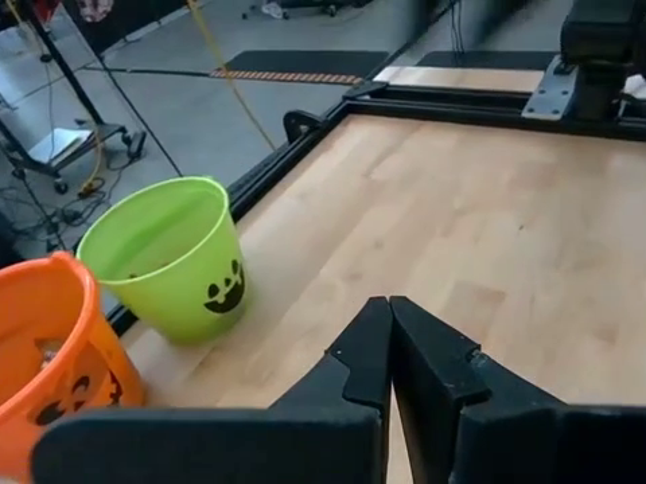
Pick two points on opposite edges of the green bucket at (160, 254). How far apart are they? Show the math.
Physical span: about 16.7 cm
Opposite edges: (125, 198), (240, 313)
Span in pixels = sqrt((240 - 125)^2 + (313 - 198)^2) = 163 px
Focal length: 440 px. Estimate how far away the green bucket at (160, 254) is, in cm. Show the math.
Depth = focal length * physical span / span in pixels = 440 * 16.7 / 163 = 45.1 cm
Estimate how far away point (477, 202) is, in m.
0.509
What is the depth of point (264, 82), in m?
3.311
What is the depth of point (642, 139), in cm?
52.2
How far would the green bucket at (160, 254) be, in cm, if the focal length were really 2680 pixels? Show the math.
Depth = focal length * physical span / span in pixels = 2680 * 16.7 / 163 = 274.6 cm
